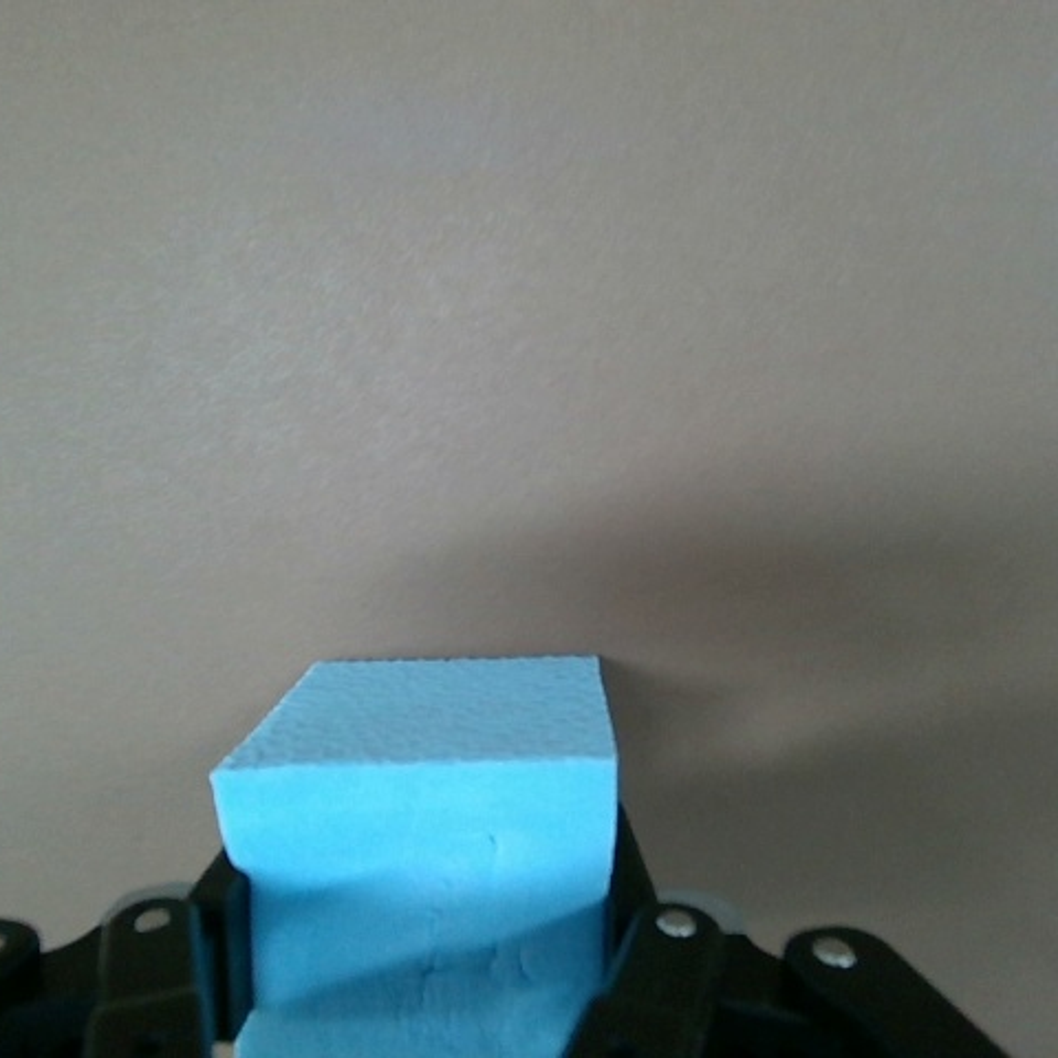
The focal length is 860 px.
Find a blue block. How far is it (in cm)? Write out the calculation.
Pixel: (419, 810)
Opposite edges: (230, 857), (611, 857)
Apparent span = 611 - 230 = 381 px
Actual span ≈ 5.8 cm
Depth = focal length × actual span / apparent span = 860 × 5.8 / 381 = 13.1 cm
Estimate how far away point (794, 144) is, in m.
0.17
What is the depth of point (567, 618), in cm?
17.7
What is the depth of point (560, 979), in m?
0.13
